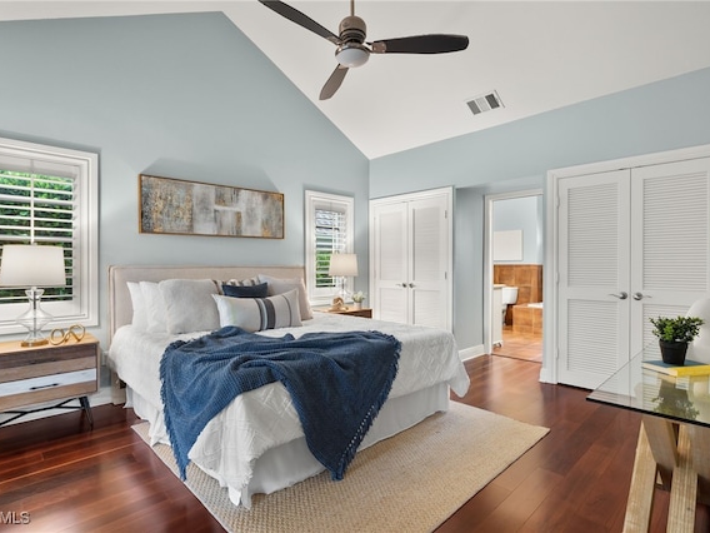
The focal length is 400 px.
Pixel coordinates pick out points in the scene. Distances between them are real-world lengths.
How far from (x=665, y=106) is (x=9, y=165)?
5.29 m

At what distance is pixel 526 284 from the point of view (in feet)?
25.7

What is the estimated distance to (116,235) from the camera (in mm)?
3506

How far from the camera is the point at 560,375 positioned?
4050 millimetres

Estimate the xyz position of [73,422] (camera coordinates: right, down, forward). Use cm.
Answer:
(-219, 121, 304)

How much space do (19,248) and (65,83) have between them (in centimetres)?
148

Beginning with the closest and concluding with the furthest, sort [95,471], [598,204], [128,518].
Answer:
[128,518] < [95,471] < [598,204]

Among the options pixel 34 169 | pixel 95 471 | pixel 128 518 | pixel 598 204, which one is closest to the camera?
pixel 128 518

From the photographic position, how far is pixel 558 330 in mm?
4069

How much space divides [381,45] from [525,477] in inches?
110

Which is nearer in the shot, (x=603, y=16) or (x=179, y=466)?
(x=179, y=466)

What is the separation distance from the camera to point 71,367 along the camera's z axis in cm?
286

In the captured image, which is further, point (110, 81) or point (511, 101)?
point (511, 101)

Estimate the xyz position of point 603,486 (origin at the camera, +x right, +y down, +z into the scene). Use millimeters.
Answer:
(1349, 1195, 2220)

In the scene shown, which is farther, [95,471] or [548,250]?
[548,250]

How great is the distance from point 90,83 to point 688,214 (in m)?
5.09

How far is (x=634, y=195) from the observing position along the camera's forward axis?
11.8 ft

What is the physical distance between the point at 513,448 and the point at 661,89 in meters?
3.20

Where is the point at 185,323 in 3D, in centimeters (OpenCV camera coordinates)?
(-135, 45, 315)

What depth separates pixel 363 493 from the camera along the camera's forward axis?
2.12 meters

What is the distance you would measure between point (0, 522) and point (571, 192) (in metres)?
4.76

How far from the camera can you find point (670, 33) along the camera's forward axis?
3.10m

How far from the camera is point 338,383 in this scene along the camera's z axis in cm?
227
